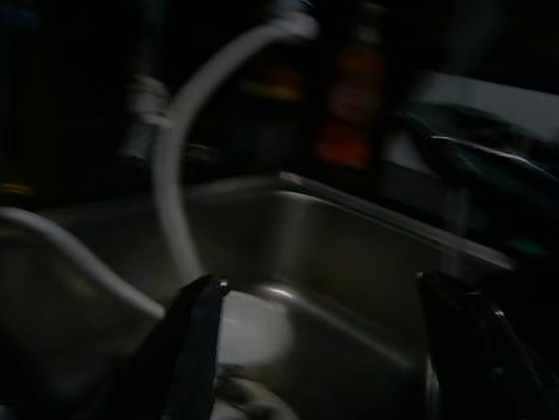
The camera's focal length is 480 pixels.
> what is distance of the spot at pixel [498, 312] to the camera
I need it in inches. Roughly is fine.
3
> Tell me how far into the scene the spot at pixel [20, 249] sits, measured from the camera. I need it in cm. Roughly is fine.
45
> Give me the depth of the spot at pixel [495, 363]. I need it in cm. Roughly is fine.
7
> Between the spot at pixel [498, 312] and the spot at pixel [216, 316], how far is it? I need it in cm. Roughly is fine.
6
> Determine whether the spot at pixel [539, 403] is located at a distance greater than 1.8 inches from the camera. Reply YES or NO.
YES.
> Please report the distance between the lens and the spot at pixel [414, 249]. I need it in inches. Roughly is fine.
25
